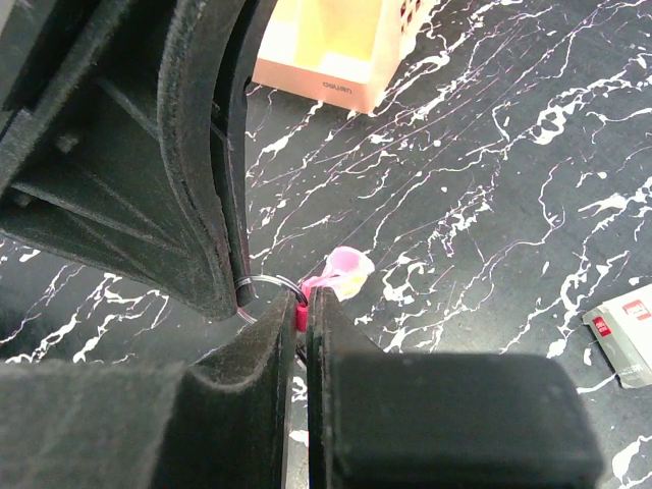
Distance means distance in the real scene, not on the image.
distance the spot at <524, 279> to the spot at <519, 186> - 8.1 centimetres
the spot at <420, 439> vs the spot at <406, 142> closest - The spot at <420, 439>
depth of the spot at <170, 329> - 34.9 centimetres
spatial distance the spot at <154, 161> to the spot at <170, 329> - 28.2 centimetres
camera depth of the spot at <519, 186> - 33.5 centimetres
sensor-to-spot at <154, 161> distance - 9.9 centimetres
